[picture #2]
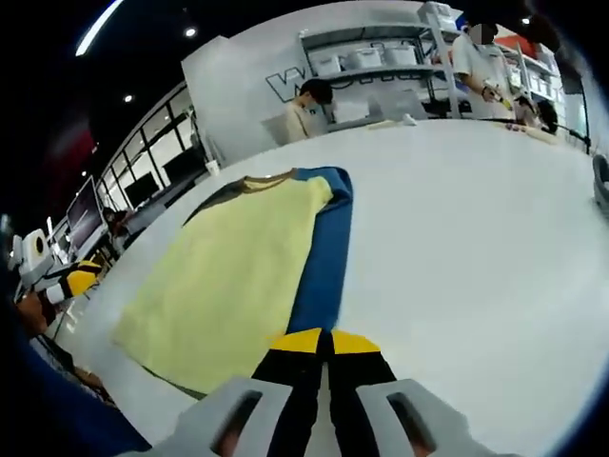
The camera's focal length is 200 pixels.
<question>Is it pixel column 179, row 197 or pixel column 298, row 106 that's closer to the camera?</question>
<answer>Pixel column 298, row 106.</answer>
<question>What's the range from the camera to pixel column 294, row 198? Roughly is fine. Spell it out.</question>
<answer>Twelve inches.</answer>
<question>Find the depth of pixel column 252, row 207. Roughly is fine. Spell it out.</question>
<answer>Fourteen inches.</answer>
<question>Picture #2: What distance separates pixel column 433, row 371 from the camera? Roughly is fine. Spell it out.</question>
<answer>Three inches.</answer>
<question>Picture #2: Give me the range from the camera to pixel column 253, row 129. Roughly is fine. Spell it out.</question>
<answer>Ninety-three inches.</answer>
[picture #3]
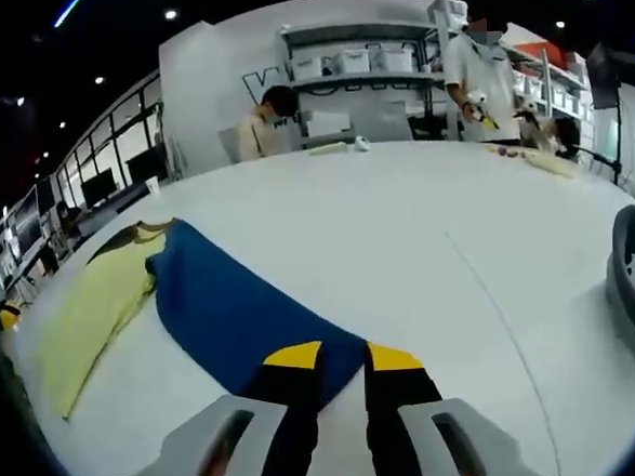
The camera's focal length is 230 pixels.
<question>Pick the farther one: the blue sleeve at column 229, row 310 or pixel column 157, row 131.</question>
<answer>Pixel column 157, row 131.</answer>
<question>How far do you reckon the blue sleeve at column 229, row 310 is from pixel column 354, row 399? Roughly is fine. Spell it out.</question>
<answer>Five inches.</answer>
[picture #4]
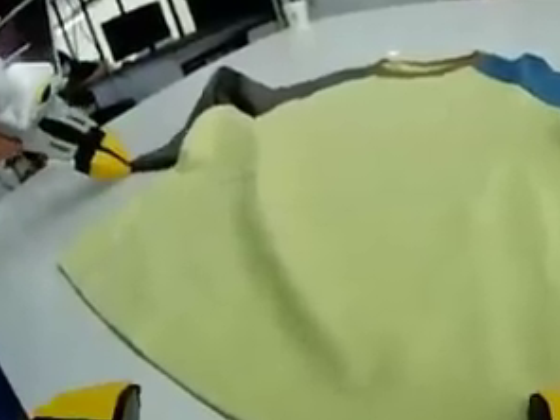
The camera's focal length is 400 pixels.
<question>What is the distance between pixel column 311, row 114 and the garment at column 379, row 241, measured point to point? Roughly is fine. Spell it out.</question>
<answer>Nine inches.</answer>
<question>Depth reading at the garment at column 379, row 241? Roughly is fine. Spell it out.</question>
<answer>Eight inches.</answer>
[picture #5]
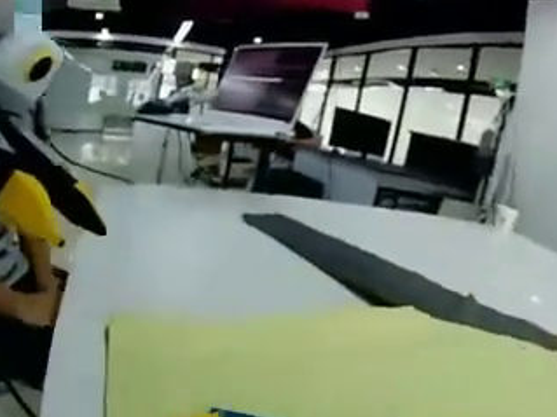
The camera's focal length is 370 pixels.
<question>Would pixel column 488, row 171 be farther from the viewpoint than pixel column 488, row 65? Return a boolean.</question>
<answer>False</answer>
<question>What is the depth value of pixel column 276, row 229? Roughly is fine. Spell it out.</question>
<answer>Twenty-one inches.</answer>
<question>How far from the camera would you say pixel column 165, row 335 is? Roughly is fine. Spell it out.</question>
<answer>Nine inches.</answer>
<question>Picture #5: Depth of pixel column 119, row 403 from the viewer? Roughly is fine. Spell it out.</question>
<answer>Six inches.</answer>
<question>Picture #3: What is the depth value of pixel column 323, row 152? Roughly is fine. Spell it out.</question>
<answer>Thirty-three inches.</answer>
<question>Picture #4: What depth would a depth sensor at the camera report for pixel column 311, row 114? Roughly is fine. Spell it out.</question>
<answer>Sixteen inches.</answer>
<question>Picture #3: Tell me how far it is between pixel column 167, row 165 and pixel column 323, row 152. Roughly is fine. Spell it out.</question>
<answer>Ninety-one inches.</answer>
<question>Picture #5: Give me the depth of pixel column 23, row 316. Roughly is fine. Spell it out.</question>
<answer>Eighteen inches.</answer>
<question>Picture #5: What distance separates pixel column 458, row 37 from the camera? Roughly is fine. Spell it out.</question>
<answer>One hundred forty-three inches.</answer>
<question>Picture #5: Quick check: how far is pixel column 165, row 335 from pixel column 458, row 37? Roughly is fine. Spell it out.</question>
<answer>One hundred eighty inches.</answer>
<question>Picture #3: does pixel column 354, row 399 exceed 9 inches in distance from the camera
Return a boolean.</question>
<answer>False</answer>
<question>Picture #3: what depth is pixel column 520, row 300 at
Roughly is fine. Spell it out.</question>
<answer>Five inches.</answer>
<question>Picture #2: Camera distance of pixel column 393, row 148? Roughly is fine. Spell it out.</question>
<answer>Eighteen inches.</answer>
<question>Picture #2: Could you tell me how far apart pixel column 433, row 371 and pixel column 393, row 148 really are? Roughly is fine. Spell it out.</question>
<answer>Twenty inches.</answer>
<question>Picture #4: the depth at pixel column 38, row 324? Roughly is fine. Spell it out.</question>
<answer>Ten inches.</answer>
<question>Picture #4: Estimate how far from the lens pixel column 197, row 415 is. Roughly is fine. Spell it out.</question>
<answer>Six inches.</answer>
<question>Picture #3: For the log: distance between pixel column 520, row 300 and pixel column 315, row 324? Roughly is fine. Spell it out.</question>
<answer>Seven inches.</answer>
